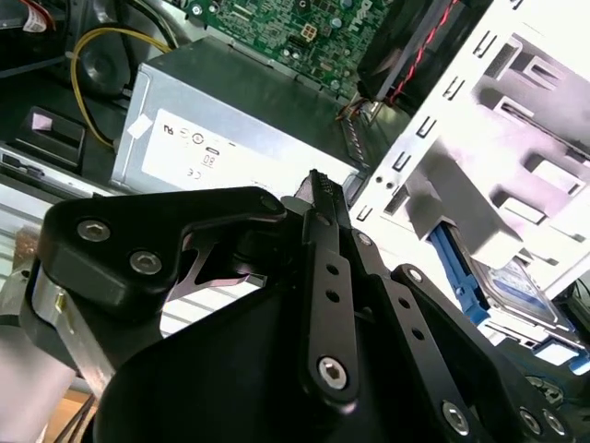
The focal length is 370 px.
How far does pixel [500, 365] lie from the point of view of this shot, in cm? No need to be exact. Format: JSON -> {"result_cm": 9}
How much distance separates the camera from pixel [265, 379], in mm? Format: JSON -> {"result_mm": 68}
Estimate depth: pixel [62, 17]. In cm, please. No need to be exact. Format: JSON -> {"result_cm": 28}
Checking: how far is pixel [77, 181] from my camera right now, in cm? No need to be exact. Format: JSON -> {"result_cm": 22}
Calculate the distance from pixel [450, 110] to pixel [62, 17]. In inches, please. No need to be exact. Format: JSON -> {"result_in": 11}
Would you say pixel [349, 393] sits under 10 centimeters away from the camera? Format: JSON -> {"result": true}
